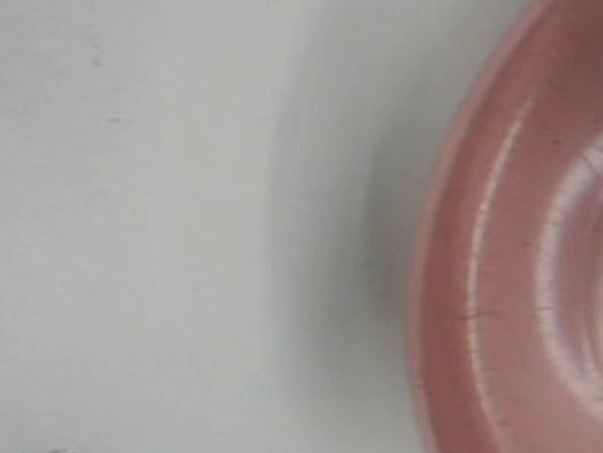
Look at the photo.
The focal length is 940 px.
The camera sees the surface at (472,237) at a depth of 8 inches.
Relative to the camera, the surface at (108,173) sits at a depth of 8 inches.
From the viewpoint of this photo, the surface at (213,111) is 8 inches away.
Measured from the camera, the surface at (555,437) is 8 inches away.
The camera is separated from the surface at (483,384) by 8 inches.
